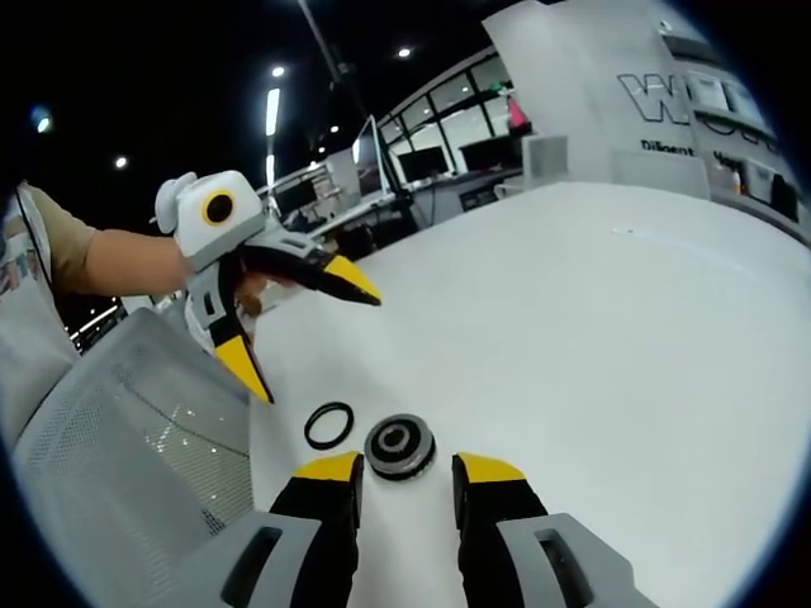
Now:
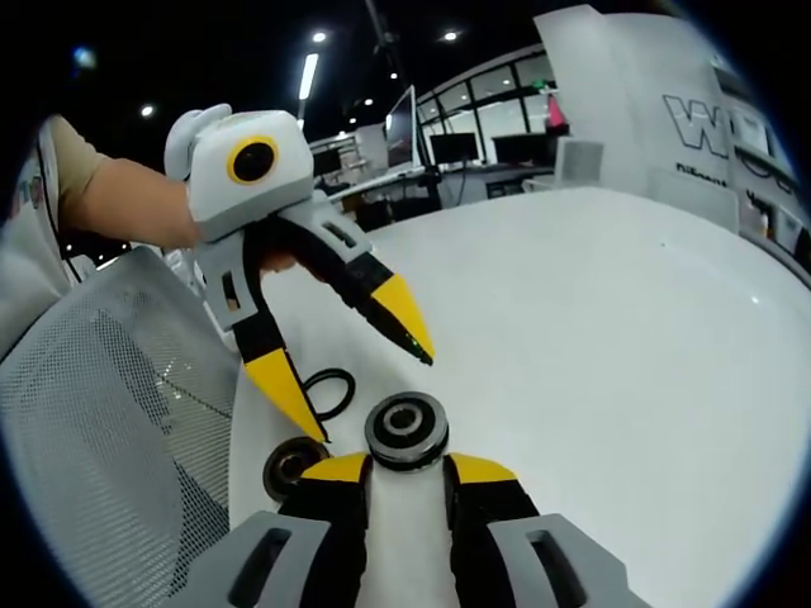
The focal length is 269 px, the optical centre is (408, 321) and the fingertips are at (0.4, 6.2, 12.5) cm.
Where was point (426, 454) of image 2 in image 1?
[417, 465]
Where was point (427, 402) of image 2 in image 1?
[413, 421]
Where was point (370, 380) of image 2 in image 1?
[366, 407]
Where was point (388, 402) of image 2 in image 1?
[382, 424]
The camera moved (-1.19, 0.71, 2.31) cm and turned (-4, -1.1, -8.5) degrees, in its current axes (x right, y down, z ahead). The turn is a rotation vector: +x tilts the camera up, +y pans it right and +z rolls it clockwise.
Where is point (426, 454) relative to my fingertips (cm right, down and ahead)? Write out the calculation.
Match in image 1: (417, 465)
Lens distortion: too large to triangulate
Depth ≈ 11.6 cm
Right of the camera ≈ 0.9 cm
Down from the camera ≈ 6.3 cm
Offset = (right, down, depth) - fingertips = (0.9, 6.3, 11.6) - (0.4, 6.2, 12.5) = (0.5, 0.1, -0.9) cm
Would the fingertips close on that exact spot? yes
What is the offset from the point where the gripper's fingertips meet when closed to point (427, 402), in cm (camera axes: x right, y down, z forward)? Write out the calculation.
Match in image 1: (413, 421)
Lens distortion: small
Without the rotation = (413, 421) rotated by (4, 1.1, 8.5) degrees = (405, 400)
Shift in x = 405 - 427 = -22 px
Pixels from centre = 405 - 408 = -3 px
Depth = (focal length · move right - pixels from centre · move ahead) / shift = (269 · (-1.19) - (-3) · 2.31) / (-22) = (-320.11 - (-6.93)) / (-22) = -313.18 / (-22) = 14.2 cm
Right of the camera = (x - centre x) · depth / focal length = (427 - 408) · 14.2 / 269 = 1.0 cm
Down from the camera = (y - centre y) · depth / focal length = (402 - 321) · 14.2 / 269 = 4.3 cm
Offset = (right, down, depth) - fingertips = (1.0, 4.3, 14.2) - (0.4, 6.2, 12.5) = (0.6, -1.9, 1.7) cm
Would the fingertips close on that exact spot? no
